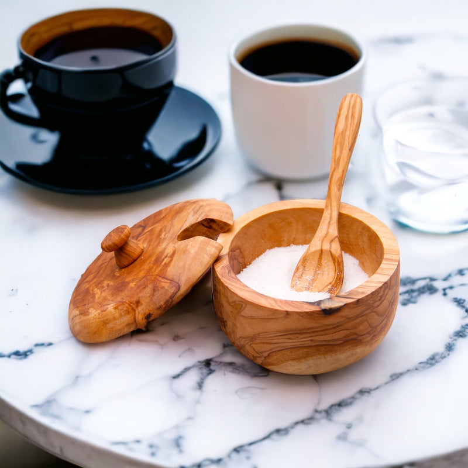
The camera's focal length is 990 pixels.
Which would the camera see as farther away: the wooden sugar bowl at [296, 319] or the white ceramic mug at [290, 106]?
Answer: white ceramic mug
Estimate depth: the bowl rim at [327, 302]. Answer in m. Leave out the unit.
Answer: 0.466
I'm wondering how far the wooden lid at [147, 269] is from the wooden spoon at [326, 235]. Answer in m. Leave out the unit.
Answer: 0.096
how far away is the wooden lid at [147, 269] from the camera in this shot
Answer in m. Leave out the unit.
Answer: 0.519
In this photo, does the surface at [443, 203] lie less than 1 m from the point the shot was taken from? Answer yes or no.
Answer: yes
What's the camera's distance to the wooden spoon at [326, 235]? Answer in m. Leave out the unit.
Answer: 0.522
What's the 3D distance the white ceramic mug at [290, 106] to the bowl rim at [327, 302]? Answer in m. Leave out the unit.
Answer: 0.171
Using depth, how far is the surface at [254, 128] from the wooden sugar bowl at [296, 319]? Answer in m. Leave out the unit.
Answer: 0.187
